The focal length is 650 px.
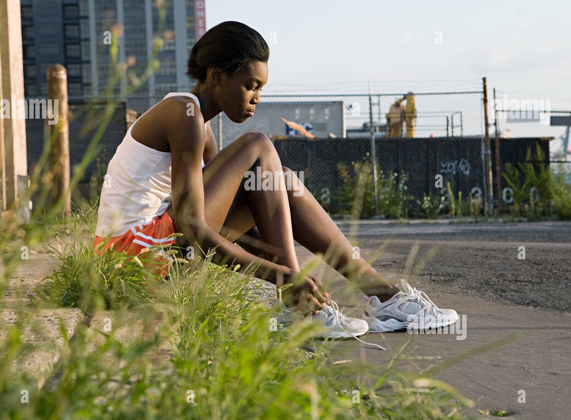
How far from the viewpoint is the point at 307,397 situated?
1.33 meters

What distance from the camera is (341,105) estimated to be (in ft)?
85.8

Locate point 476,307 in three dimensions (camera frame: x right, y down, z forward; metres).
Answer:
(0.99, 0.51, 3.40)

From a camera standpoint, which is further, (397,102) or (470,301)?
(397,102)

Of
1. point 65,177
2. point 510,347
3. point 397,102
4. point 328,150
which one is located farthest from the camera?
point 397,102

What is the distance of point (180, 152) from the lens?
239 cm

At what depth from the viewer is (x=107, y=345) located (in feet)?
3.99

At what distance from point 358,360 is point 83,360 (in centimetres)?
118

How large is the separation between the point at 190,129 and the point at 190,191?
24 centimetres

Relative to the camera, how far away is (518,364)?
2259mm

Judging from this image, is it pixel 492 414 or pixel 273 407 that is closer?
pixel 273 407

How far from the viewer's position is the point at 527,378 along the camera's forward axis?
2086 mm

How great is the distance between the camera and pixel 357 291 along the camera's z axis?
117 inches

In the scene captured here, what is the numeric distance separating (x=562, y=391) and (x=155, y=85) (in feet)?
227

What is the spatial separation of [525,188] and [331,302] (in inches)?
475

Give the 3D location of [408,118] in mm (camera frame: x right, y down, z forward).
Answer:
(2822, -2107, 15045)

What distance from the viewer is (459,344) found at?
251 centimetres

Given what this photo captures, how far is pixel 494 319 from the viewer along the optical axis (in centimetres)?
308

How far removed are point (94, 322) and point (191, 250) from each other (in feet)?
1.91

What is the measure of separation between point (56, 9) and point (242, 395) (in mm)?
79014

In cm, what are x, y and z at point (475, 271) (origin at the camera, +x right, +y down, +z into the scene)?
(139, 45, 482)

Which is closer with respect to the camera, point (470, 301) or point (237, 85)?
point (237, 85)

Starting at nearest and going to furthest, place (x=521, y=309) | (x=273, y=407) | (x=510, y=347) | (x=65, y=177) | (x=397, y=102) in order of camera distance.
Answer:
(x=273, y=407) < (x=510, y=347) < (x=521, y=309) < (x=65, y=177) < (x=397, y=102)
